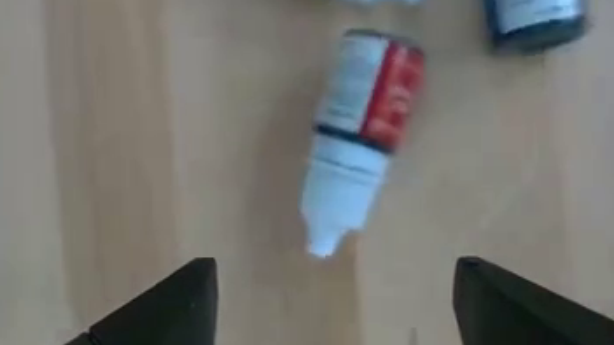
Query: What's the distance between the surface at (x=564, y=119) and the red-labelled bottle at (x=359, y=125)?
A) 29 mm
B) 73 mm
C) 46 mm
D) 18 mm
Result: C
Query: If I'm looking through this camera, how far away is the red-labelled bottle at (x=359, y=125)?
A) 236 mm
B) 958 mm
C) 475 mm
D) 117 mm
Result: D
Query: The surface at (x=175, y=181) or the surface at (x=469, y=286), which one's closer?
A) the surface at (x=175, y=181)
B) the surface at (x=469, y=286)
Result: B
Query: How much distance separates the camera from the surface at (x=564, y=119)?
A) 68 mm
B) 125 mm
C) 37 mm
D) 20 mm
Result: B
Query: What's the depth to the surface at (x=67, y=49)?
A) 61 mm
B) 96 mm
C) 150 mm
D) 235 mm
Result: C
